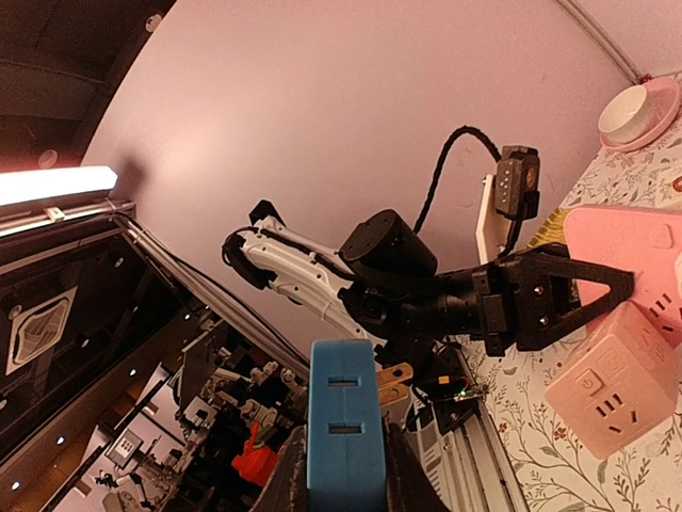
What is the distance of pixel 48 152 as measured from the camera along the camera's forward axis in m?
2.151

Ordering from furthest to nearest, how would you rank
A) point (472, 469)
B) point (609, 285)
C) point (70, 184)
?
point (70, 184), point (472, 469), point (609, 285)

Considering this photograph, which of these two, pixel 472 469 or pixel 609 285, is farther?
pixel 472 469

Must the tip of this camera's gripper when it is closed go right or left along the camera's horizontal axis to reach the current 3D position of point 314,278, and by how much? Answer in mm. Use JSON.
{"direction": "left", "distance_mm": 33}

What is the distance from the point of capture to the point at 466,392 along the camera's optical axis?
49.3cm

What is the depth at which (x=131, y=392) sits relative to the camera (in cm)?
467.0

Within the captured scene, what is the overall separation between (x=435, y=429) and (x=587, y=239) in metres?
0.412

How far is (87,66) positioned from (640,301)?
10.403ft

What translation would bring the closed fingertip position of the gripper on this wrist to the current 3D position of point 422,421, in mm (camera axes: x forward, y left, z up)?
(453, -130, -224)

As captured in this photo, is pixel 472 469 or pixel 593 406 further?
pixel 472 469

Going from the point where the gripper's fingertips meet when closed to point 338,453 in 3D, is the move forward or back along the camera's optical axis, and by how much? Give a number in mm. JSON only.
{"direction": "back", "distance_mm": 24}

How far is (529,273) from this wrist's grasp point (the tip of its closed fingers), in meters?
0.175

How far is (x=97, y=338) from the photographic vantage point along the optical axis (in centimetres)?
427.8

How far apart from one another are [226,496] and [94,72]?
12.319 feet

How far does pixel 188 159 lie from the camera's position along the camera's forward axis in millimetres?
722

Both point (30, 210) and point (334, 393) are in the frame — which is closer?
point (334, 393)

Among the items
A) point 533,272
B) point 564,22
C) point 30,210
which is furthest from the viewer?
point 564,22

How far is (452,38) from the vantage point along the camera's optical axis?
62.6 centimetres

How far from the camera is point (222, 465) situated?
294.2 cm

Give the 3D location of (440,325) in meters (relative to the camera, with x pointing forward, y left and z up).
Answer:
(0.293, -0.082, -0.060)

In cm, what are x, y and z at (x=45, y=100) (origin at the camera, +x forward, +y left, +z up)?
(182.8, 212.8, 109.1)

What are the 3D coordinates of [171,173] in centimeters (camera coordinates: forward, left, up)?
(73.1, 38.1, 17.8)

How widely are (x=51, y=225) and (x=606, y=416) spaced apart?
2.499 ft

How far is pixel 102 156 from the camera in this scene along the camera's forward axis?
0.734 meters

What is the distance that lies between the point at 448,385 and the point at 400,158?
430 millimetres

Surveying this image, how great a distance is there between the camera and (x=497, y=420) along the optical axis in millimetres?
406

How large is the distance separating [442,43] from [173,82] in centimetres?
58.0
